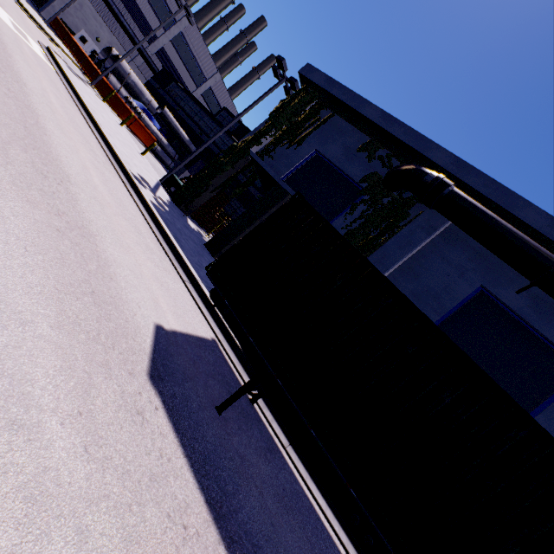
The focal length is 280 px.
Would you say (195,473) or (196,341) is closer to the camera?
(195,473)

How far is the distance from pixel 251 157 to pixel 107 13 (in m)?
35.0

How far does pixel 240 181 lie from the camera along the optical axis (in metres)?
27.2

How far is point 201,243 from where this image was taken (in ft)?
45.0

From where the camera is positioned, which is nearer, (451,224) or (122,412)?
(122,412)

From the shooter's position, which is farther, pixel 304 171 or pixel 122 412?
pixel 304 171

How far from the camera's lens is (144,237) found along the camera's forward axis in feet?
25.8

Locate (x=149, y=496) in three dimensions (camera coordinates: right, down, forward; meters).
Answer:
(-1.21, 2.08, 2.63)

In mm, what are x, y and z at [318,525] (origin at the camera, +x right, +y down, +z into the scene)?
(732, 4417, 4934)

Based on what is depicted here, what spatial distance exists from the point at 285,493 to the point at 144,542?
3095mm

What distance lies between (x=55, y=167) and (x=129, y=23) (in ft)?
139

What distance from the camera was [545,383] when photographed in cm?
922

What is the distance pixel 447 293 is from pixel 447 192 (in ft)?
12.5

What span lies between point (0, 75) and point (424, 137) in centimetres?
1426

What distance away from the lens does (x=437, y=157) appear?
11.4 m

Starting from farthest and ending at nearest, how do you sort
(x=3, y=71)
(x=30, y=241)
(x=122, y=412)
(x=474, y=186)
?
(x=474, y=186), (x=3, y=71), (x=30, y=241), (x=122, y=412)

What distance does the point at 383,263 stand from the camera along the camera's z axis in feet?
37.1

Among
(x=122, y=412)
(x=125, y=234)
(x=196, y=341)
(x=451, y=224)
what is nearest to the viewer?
(x=122, y=412)

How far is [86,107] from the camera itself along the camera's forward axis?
13.1m

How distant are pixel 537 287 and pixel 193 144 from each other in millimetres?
31768

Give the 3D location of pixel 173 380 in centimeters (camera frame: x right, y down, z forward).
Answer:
(-159, 159, 425)

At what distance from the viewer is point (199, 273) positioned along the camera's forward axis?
9.21m

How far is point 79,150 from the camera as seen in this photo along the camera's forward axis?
27.3 ft
